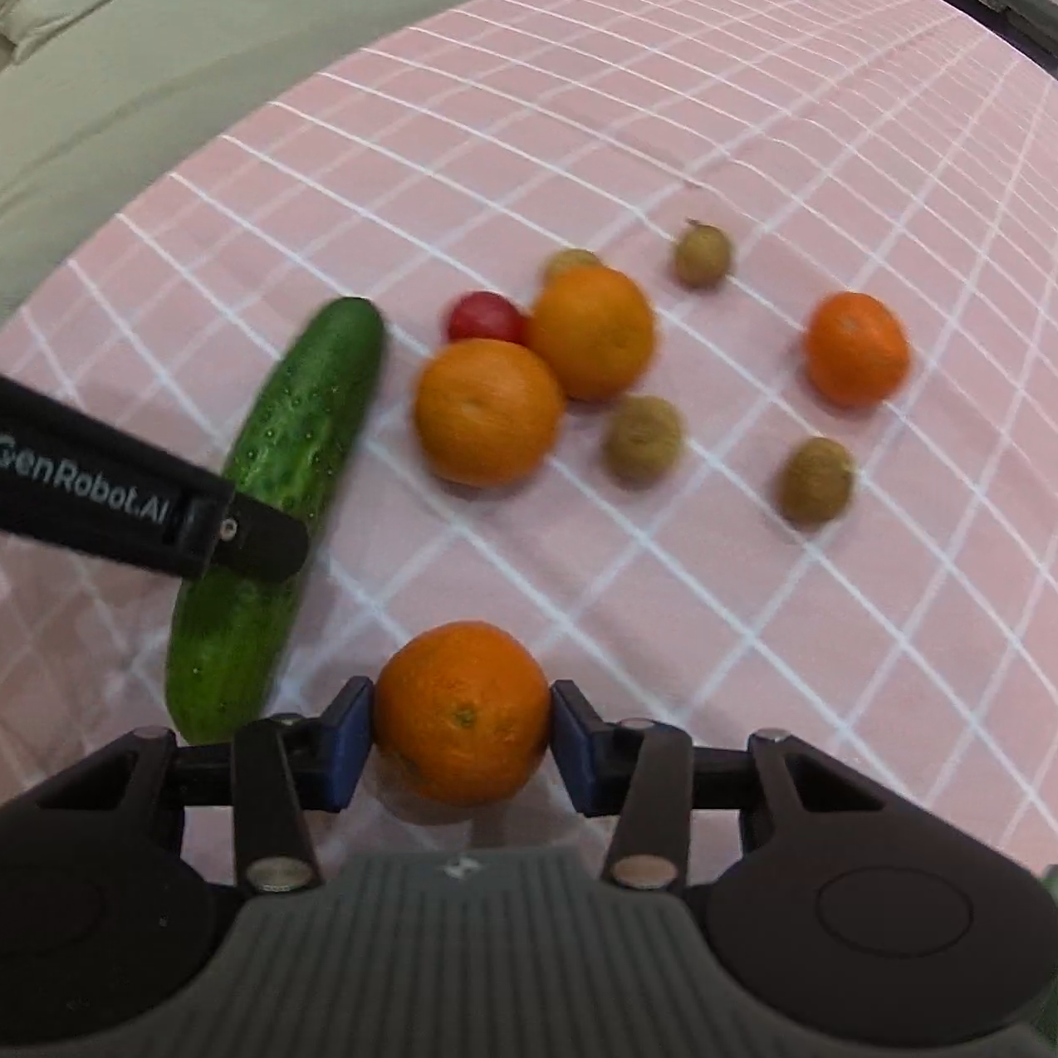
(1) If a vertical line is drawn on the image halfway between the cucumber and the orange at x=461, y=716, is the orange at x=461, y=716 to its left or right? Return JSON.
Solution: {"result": "right"}
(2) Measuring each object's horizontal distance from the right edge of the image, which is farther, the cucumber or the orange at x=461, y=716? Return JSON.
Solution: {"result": "the cucumber"}
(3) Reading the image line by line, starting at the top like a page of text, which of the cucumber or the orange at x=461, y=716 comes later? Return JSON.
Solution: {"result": "the orange"}
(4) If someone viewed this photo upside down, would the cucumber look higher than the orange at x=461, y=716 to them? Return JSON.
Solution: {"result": "no"}
